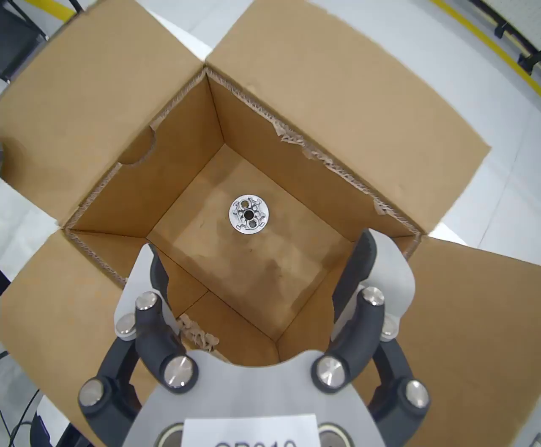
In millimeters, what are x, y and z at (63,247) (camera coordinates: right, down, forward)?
(-192, 16, 189)

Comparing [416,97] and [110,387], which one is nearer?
[110,387]

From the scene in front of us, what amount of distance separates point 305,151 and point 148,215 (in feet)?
0.83

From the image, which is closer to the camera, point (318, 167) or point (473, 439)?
point (473, 439)

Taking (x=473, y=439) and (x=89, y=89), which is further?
(x=89, y=89)

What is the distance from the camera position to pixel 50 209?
189mm

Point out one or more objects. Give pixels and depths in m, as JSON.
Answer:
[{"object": "box floor", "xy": [253, 271], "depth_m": 0.351}]

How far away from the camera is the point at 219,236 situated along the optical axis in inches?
13.90

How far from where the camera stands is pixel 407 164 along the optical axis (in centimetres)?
20.1

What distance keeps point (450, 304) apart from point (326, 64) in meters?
0.25

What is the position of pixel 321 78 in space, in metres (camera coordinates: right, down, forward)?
(0.059, -0.156, 0.202)

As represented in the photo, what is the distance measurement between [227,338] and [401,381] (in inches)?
8.62

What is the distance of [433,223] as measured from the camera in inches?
7.97

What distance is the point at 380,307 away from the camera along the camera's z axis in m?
0.07

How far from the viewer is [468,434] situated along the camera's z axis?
101 millimetres

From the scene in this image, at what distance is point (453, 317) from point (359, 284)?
0.12 meters

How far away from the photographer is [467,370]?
12.0 centimetres

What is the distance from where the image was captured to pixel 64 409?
0.17 meters
